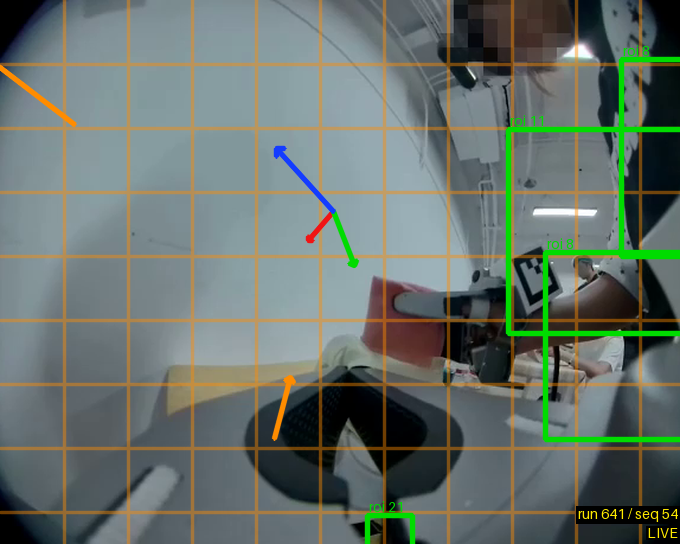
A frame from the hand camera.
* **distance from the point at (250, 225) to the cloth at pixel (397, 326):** 39.6 centimetres.
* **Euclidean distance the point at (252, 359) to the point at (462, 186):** 341.8 centimetres.
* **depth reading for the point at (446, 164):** 194.3 centimetres.
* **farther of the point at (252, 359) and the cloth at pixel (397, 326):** The point at (252, 359).
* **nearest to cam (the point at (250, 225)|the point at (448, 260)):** The point at (250, 225).
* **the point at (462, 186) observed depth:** 242.5 centimetres.
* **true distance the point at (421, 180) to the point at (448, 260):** 105.4 centimetres.
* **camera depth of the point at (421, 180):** 121.2 centimetres.
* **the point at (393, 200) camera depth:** 90.4 centimetres.
